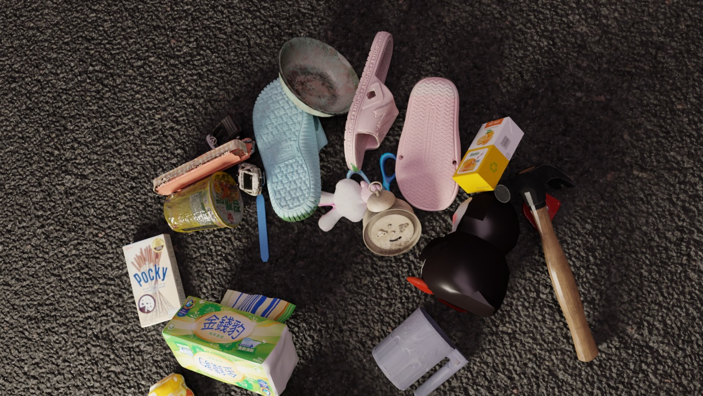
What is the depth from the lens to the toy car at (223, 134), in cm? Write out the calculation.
Opposite edges: (206, 143), (237, 123)
Actual size across the view ≈ 6.5 cm
Size in the image = √((237 − 206)² + (143 − 123)²) = 37 px
Focal length ≈ 500 px
Distance from the camera = focal length × actual size / size in the image = 500 × 6.5 / 37 = 87.8 cm
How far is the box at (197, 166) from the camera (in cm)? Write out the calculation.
Opposite edges: (153, 189), (254, 143)
Actual size across the view ≈ 18.9 cm
Size in the image = √((254 − 153)² + (189 − 143)²) = 111 px
Distance from the camera = focal length × actual size / size in the image = 500 × 18.9 / 111 = 85.1 cm
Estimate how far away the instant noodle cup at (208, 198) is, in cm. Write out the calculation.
Opposite edges: (164, 202), (243, 201)
Actual size across the view ≈ 13.6 cm
Size in the image = √((243 − 164)² + (202 − 201)²) = 79 px
Distance from the camera = focal length × actual size / size in the image = 500 × 13.6 / 79 = 86.1 cm
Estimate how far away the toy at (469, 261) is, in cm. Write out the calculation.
Opposite edges: (508, 203), (450, 307)
Actual size across the view ≈ 18.0 cm
Size in the image = √((508 − 450)² + (307 − 203)²) = 119 px
Distance from the camera = focal length × actual size / size in the image = 500 × 18.0 / 119 = 75.6 cm
